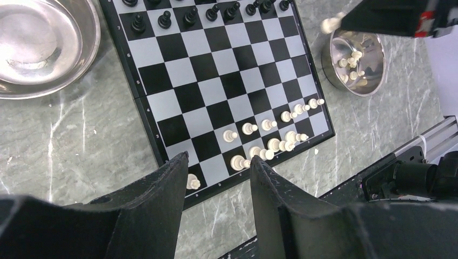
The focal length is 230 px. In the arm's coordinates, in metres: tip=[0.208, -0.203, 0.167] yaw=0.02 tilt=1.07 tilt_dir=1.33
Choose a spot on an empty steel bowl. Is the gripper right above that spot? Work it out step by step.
Empty steel bowl: pixel (43, 43)
Where the gripper would land: (168, 158)
Offset right in the image ≈ -0.136 m
Offset up in the image ≈ 0.117 m
Image right, in the arm's axes = (cos(yaw), sin(yaw)) = (cos(0.02), sin(0.02)) = (1.000, 0.020)
Image up, in the arm's axes = (-sin(yaw), cos(yaw)) = (-0.020, 1.000)
Move = offset right * image right + offset up * image up = -0.136 * (1.000, 0.020) + 0.117 * (-0.020, 1.000) = (-0.138, 0.114) m
New position = tip + move = (0.208, -0.203) + (-0.138, 0.114) = (0.070, -0.089) m
Length of the move = sqrt((-0.138)^2 + 0.114^2) = 0.179 m
Lined up (within 0.02 m)? 0.179 >= 0.02, so no
